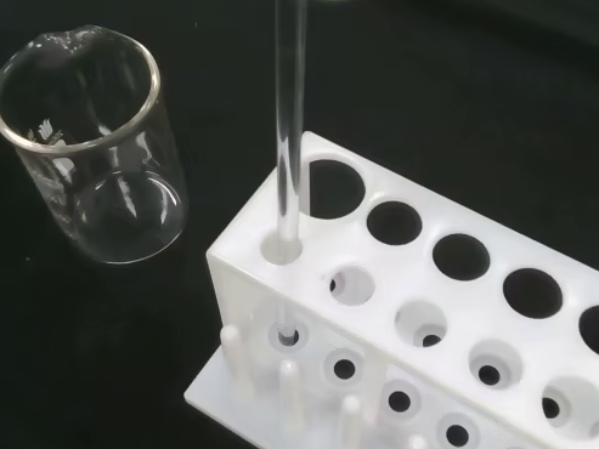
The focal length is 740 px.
[request] How far is point (50, 228) away from the white test tube rack @ (447, 325)?
[a] 10.3 centimetres
[b] 22.5 centimetres
[reply] [b] 22.5 centimetres
[request] Find the distance between the white test tube rack @ (447, 325) and the camera.
[a] 18.2 centimetres
[b] 12.5 centimetres
[c] 26.4 centimetres
[reply] [c] 26.4 centimetres
[request] How far off is point (50, 228) from whoever took this picture?
[a] 39.2 centimetres
[b] 85.3 centimetres
[c] 18.0 centimetres
[d] 185.6 centimetres
[reply] [a] 39.2 centimetres
[request] farther from camera: point (583, 129) or point (58, 435)?
[a] point (58, 435)
[b] point (583, 129)
[reply] [b] point (583, 129)
[request] whats closer to the camera point (92, 193) or point (592, 157)
[a] point (92, 193)
[b] point (592, 157)
[reply] [a] point (92, 193)
[request] Depth of point (408, 81) from the viewer?
[a] 44.4 centimetres
[b] 68.9 centimetres
[reply] [a] 44.4 centimetres
